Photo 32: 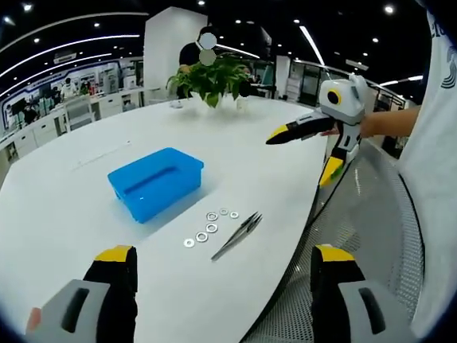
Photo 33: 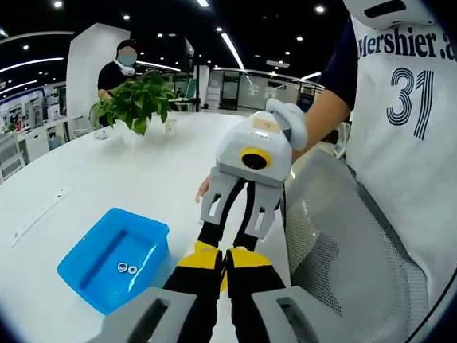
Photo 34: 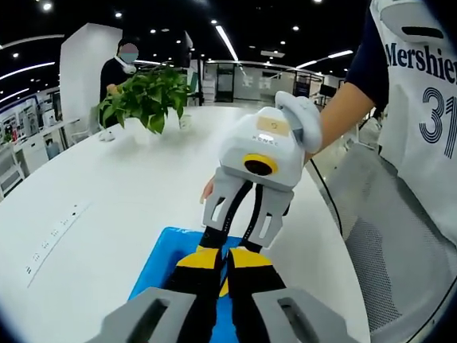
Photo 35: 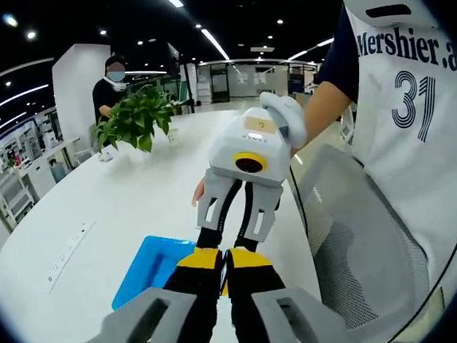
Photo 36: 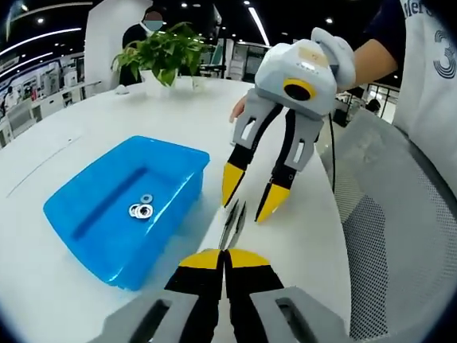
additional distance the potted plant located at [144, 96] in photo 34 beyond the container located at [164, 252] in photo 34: 293 mm.
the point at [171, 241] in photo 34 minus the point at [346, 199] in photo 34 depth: -114 mm.
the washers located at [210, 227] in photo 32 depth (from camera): 261 mm.
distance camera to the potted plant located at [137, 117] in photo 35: 546 mm.
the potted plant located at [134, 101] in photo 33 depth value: 527 mm.
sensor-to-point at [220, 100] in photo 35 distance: 5739 mm.
